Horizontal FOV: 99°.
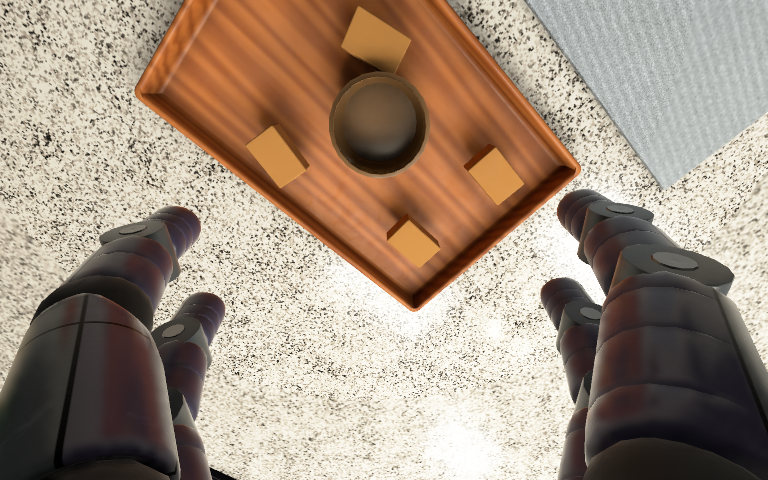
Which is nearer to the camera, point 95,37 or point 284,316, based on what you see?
point 95,37

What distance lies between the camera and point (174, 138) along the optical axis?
1.387 feet

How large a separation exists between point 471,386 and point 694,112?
0.53m

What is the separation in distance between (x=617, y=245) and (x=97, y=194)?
58.9 cm

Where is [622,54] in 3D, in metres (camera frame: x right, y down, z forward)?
(0.279, -0.217, 0.383)

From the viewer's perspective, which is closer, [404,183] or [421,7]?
[421,7]

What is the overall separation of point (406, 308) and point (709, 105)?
0.48 metres

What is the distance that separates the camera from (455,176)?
441 mm

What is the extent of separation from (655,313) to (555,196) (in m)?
0.45

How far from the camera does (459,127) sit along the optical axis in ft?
1.36

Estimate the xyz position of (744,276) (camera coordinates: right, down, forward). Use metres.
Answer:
(0.577, 0.058, 0.524)

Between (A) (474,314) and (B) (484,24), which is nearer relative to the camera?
(B) (484,24)

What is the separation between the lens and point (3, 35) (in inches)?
14.69

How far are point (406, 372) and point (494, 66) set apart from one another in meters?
0.50

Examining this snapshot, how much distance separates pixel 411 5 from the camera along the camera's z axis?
1.182ft

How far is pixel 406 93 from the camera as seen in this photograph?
0.36m

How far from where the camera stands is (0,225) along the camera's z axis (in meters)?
0.47

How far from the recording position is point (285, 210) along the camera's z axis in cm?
42.4

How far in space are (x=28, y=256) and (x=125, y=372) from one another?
65.5 centimetres

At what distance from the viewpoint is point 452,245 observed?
48.4 centimetres

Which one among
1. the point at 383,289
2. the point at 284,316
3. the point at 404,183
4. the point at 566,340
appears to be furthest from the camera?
the point at 284,316

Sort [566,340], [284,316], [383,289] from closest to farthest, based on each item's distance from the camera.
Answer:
[566,340]
[383,289]
[284,316]

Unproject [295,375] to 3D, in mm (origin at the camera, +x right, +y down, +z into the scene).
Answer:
(-162, 248, 600)
